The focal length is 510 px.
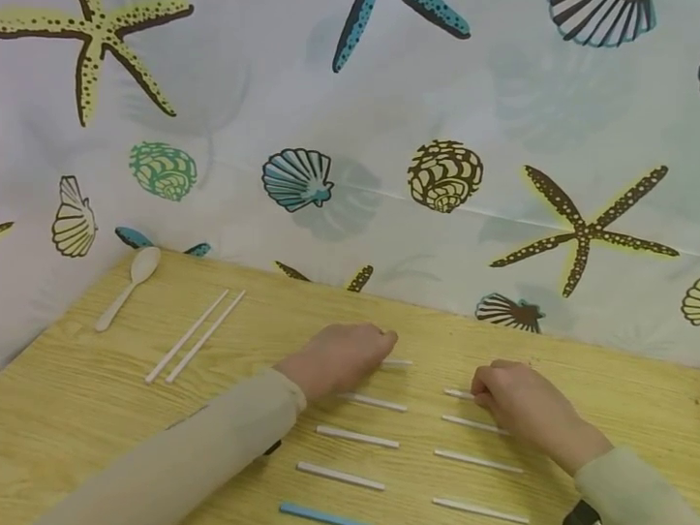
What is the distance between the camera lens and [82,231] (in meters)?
0.62

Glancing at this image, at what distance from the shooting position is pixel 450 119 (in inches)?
20.45

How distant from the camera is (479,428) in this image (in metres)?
0.57

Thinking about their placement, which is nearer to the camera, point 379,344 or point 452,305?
point 379,344

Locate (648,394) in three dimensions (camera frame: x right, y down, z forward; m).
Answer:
(0.370, 0.181, 0.631)

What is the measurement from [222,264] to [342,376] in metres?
0.32

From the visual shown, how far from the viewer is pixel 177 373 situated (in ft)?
1.94

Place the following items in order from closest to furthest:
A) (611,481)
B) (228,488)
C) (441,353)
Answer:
(611,481) → (228,488) → (441,353)

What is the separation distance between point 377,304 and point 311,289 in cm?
9.5

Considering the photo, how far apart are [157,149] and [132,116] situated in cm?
5.0

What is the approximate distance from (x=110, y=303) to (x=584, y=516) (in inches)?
22.65

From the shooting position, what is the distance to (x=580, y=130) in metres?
0.50

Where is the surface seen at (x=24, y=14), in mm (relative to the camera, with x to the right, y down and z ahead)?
(-302, -256, 479)

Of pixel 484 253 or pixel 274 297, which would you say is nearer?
pixel 484 253

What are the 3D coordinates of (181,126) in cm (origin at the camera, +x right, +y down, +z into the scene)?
(-19.7, -17.6, 60.2)

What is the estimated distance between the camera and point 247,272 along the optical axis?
73.2 centimetres

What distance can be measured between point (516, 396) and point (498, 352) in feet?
0.55

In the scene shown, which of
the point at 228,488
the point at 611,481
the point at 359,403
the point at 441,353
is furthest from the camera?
the point at 441,353

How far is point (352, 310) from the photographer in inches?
27.34

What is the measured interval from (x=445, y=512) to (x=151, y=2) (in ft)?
2.01

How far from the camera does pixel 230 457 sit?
1.335ft

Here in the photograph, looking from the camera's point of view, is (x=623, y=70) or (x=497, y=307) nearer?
(x=623, y=70)

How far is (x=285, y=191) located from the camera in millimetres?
630
